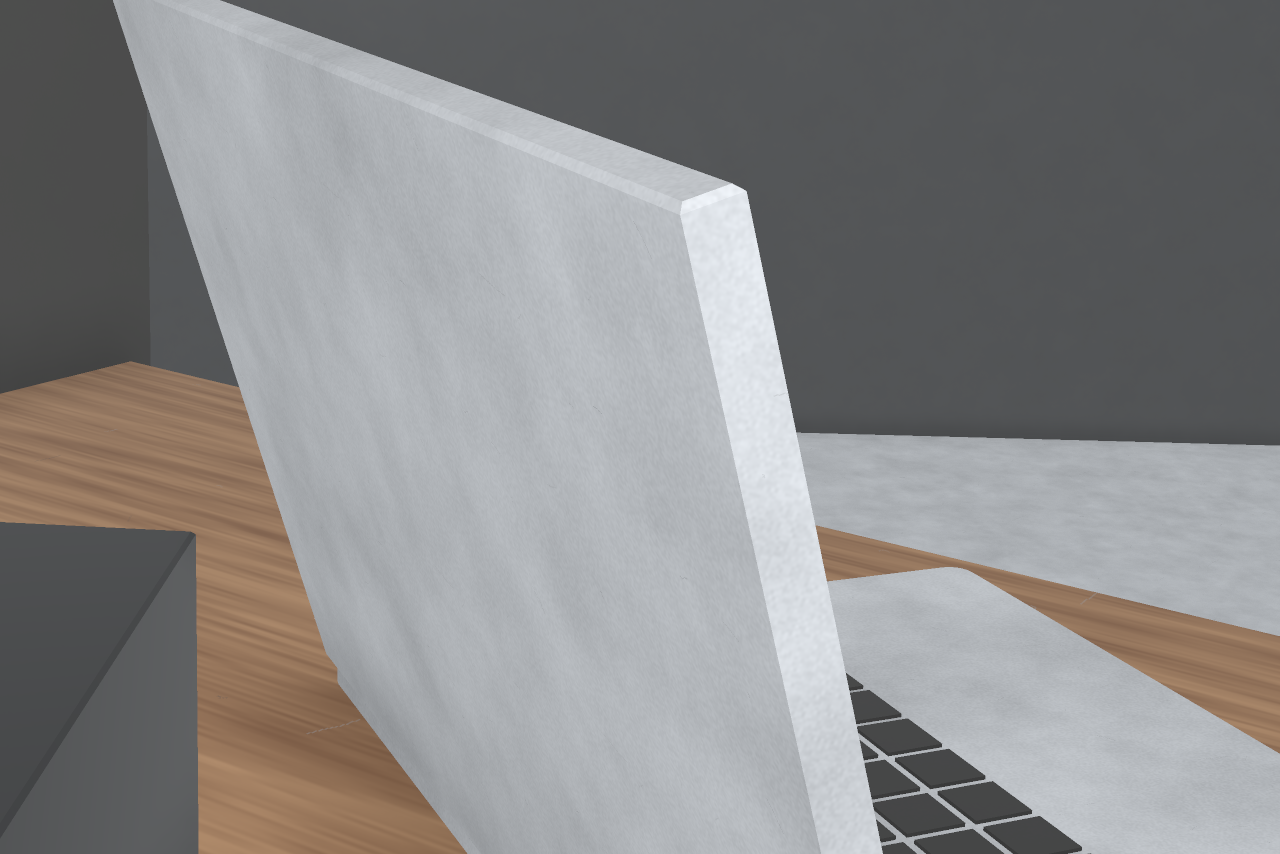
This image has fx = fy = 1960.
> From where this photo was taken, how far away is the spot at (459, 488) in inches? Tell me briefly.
13.1 inches or so.
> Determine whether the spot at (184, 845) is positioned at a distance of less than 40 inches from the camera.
Yes
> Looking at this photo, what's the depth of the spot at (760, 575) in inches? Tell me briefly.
8.7 inches.
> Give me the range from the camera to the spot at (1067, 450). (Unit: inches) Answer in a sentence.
Its depth is about 125.1 inches.
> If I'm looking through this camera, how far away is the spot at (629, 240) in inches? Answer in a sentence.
The depth is 8.6 inches.
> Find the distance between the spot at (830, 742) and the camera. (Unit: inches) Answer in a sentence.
It's 9.1 inches away.
